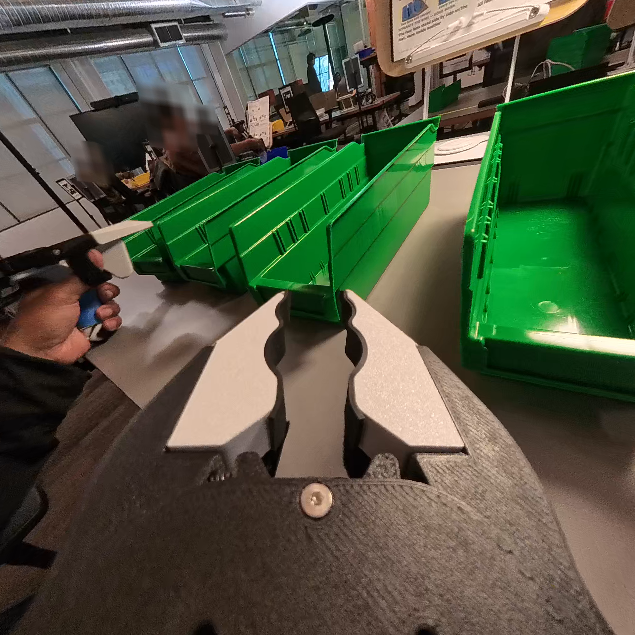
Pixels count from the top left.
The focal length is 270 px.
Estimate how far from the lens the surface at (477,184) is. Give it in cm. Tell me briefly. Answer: It's about 15.2cm away.
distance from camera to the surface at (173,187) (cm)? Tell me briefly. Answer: Roughly 213.4cm.
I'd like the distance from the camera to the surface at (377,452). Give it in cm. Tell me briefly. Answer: Approximately 7.0cm.
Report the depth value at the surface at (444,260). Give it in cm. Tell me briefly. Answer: That's 27.9cm.
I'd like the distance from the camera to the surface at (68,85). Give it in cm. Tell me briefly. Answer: Looks like 494.1cm.
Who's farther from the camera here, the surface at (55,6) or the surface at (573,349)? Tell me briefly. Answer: The surface at (55,6), it's more distant.
